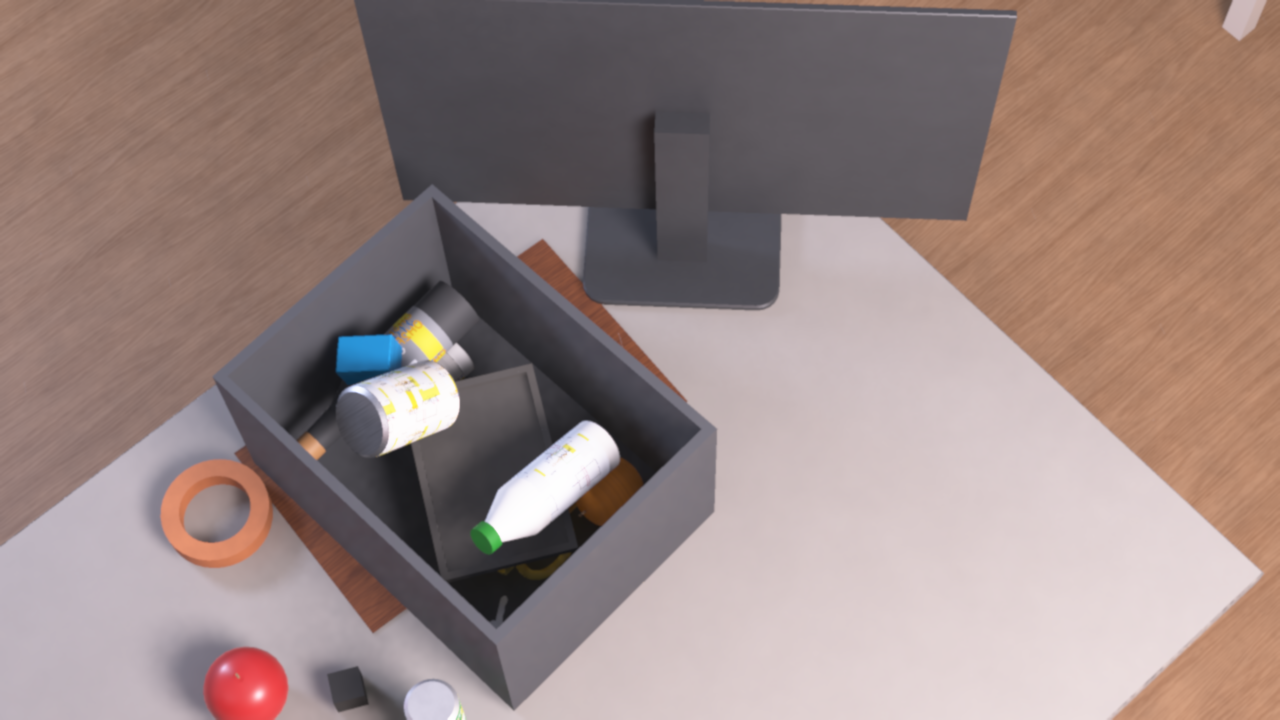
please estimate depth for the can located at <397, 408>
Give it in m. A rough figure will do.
About 2.0 meters.
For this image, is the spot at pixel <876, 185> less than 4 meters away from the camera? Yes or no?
yes
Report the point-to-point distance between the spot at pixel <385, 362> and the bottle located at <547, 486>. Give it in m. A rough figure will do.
It comes to 0.2 meters.
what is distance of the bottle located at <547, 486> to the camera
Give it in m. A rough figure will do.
Maybe 2.0 meters.
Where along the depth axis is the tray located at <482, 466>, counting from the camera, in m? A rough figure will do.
It's about 2.1 meters away.
